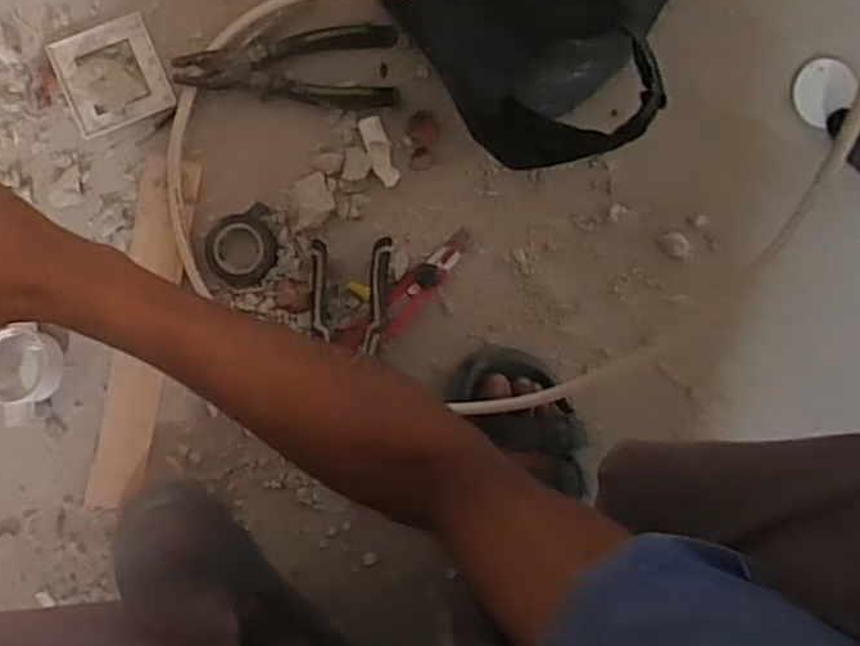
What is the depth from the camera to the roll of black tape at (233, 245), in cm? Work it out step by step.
Opposite edges: (242, 212), (242, 290)
True size across the view ≈ 6.8 cm
Size in the image = 290 - 212 = 78 px
Focal length ≈ 720 px
Depth = focal length · true size / size in the image = 720 · 6.8 / 78 = 62.8 cm
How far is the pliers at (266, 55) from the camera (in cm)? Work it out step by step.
Opposite edges: (173, 58), (392, 47)
True size across the view ≈ 19.1 cm
Size in the image = √((392 - 173)² + (58 - 47)²) = 219 px
Depth = focal length · true size / size in the image = 720 · 19.1 / 219 = 62.8 cm
